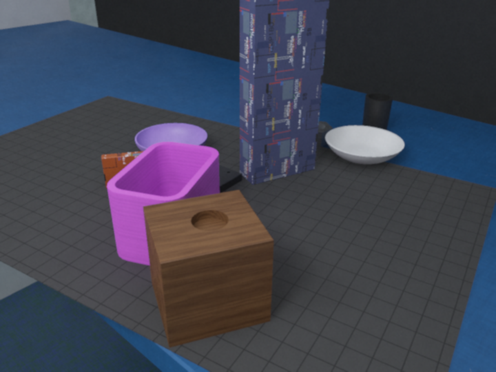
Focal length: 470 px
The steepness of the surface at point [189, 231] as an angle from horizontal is 0°.
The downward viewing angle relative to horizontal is 29°.
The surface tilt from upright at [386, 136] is 35°.
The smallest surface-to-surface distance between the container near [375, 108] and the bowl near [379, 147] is 2.3 cm.
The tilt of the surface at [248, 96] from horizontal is 90°.
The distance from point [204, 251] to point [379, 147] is 36.9 cm.
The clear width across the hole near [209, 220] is 2.6 cm.
